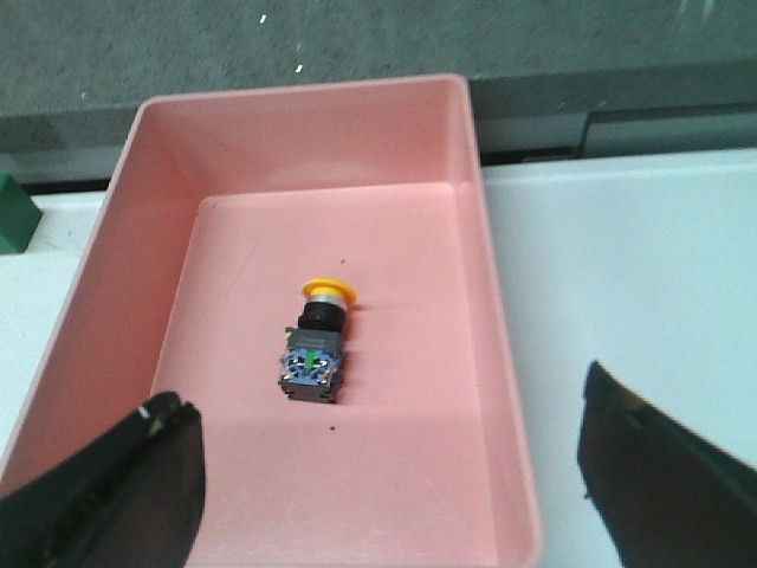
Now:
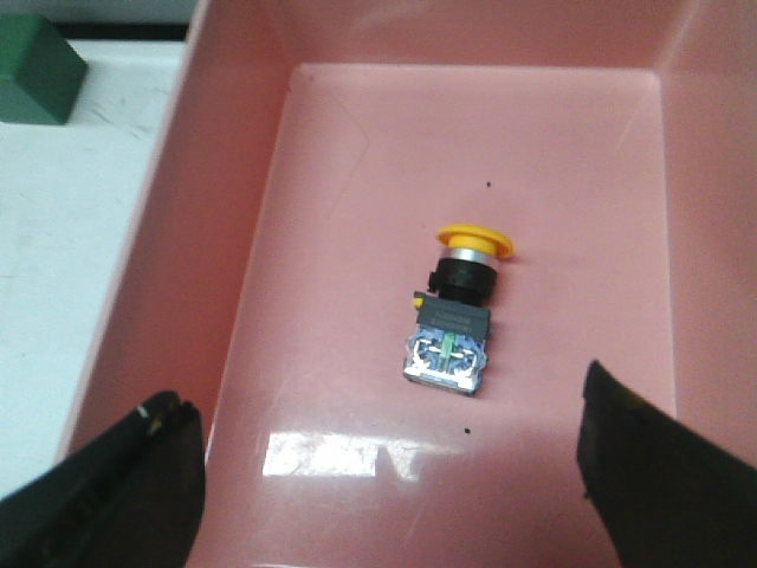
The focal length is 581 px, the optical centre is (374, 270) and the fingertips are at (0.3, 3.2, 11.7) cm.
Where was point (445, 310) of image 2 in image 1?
[307, 336]
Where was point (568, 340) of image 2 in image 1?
[402, 358]
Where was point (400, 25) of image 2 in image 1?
[274, 165]
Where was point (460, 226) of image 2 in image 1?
[316, 279]
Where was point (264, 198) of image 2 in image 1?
[178, 288]
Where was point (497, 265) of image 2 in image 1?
[345, 307]
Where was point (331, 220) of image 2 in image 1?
[229, 297]
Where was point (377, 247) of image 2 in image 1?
[264, 310]
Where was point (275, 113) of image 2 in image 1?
[186, 230]
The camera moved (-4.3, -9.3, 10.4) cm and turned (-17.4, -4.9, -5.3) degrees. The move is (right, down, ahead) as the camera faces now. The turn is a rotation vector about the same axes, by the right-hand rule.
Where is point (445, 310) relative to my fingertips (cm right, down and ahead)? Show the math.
Same point in image 1: (307, 336)
Lens distortion: small
Without the rotation = (307, 336) rotated by (17.4, 4.9, 5.3) degrees = (359, 154)
Parallax in y = 154 - 310 = -156 px
Pixels from centre = 154 - 270 = -116 px
Depth = (focal length * move down - pixels from centre * move ahead) / parallax = (581 * (-9.3) - (-116) * 10.4) / (-156) = (-5403.3 - (-1206.4)) / (-156) = -4196.9 / (-156) = 26.9 cm
Right of the camera = (x - centre x) * depth / focal length = (445 - 374) * 26.9 / 581 = 3.3 cm
Down from the camera = (y - centre y) * depth / focal length = (310 - 270) * 26.9 / 581 = 1.9 cm
From the fingertips = (right, down, depth) - fingertips = (3.3, 1.9, 26.9) - (0.3, 3.2, 11.7) = (3.0, -1.3, 15.2) cm
Would closing now pinch that exact spot? no
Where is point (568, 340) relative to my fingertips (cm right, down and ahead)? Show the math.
Same point in image 1: (402, 358)
Lens distortion: small
Without the rotation = (402, 358) rotated by (17.4, 4.9, 5.3) degrees = (452, 185)
Parallax in y = 185 - 340 = -155 px
Pixels from centre = 185 - 270 = -85 px
Depth = (focal length * move down - pixels from centre * move ahead) / parallax = (581 * (-9.3) - (-85) * 10.4) / (-155) = (-5403.3 - (-884)) / (-155) = -4519.3 / (-155) = 29.2 cm
Right of the camera = (x - centre x) * depth / focal length = (568 - 374) * 29.2 / 581 = 9.8 cm
Down from the camera = (y - centre y) * depth / focal length = (340 - 270) * 29.2 / 581 = 3.5 cm
From the fingertips = (right, down, depth) - fingertips = (9.8, 3.5, 29.2) - (0.3, 3.2, 11.7) = (9.5, 0.3, 17.5) cm
Would closing now pinch that exact spot? no
